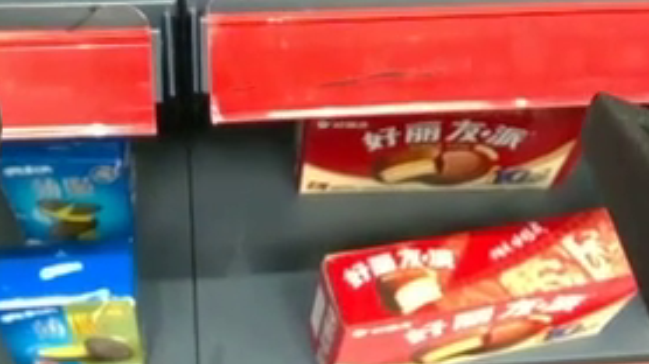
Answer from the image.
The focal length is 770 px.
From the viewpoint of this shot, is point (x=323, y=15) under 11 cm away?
No.
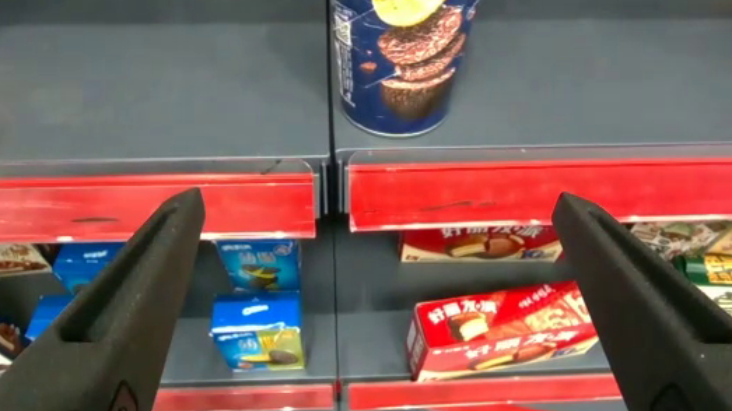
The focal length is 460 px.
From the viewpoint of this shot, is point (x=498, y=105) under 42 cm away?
Yes.
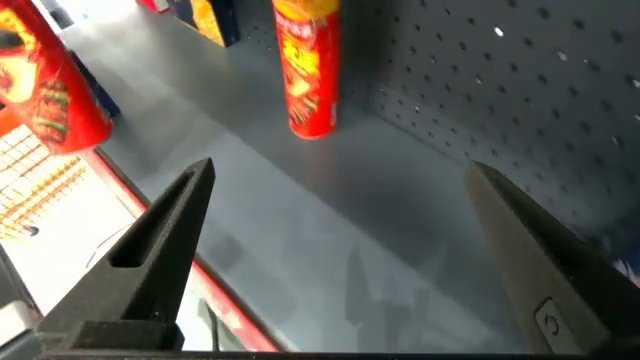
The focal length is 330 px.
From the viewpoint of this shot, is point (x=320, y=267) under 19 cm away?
No.
